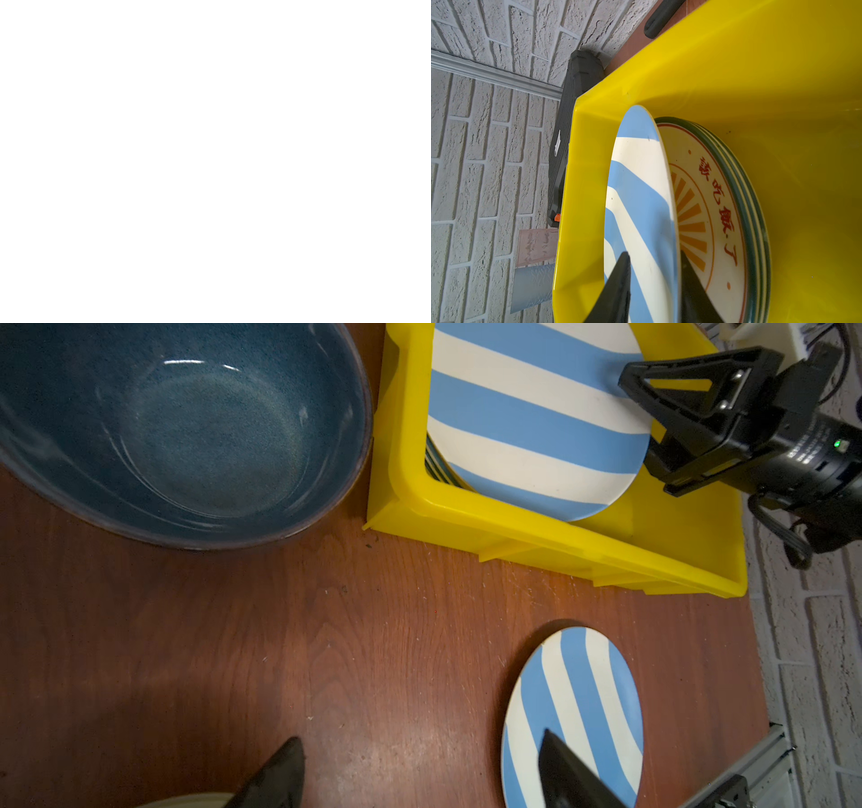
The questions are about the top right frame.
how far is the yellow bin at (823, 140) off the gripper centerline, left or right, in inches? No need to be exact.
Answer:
Lining my fingers up with the yellow bin at (823, 140) takes a sideways move of 4 in right.
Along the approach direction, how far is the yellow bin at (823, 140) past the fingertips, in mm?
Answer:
Looking down the gripper's axis, the fingertips are behind the yellow bin at (823, 140) by 32 mm.
